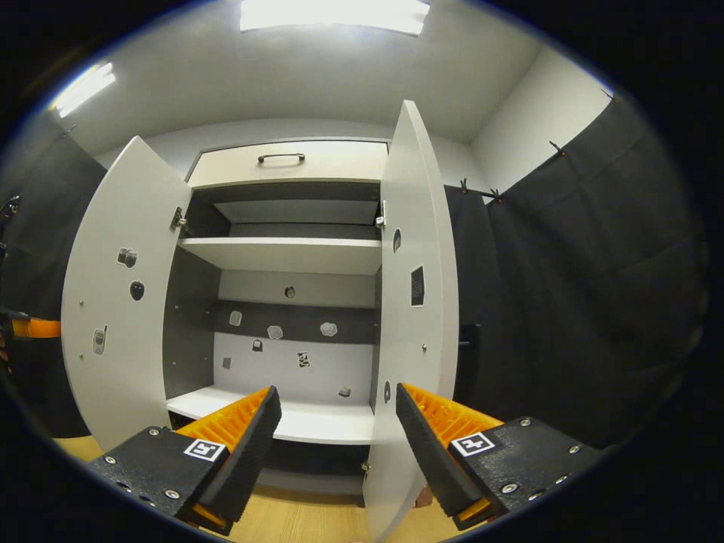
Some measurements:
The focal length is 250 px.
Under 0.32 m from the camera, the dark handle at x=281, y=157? No.
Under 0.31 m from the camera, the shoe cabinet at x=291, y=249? No.
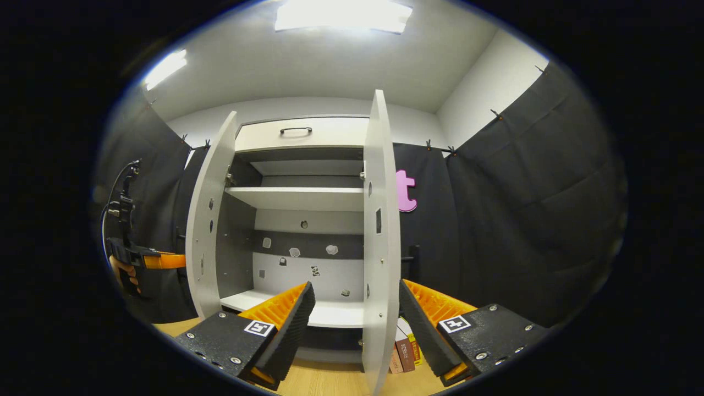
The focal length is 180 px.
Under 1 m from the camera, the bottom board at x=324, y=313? Yes.
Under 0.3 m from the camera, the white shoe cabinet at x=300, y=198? No.
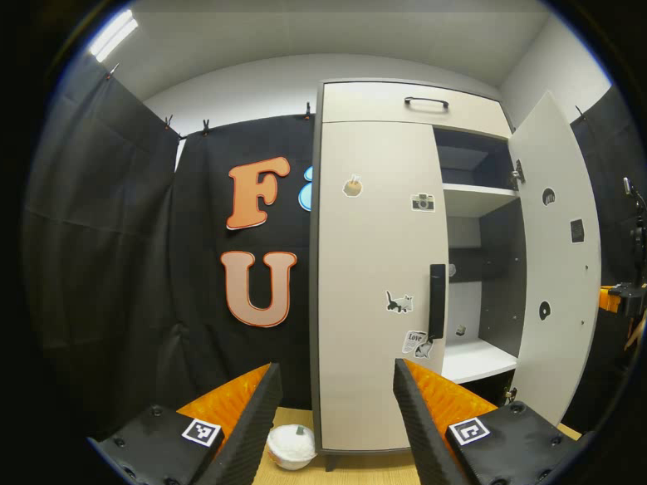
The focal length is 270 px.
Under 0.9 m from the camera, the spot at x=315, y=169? Yes.
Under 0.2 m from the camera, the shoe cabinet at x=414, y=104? No.
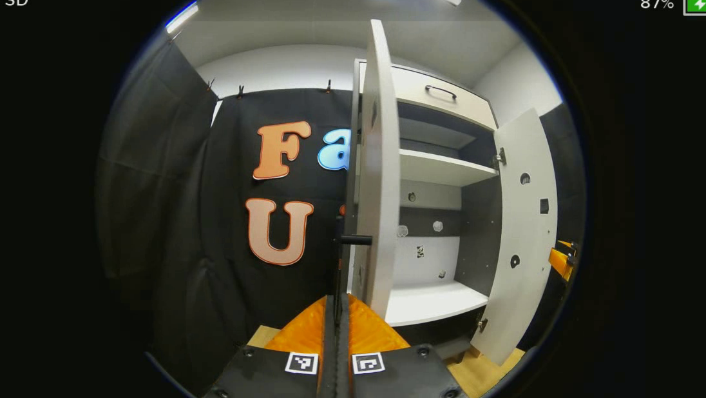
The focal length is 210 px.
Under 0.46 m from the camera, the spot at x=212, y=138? No.
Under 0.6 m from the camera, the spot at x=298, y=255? No.
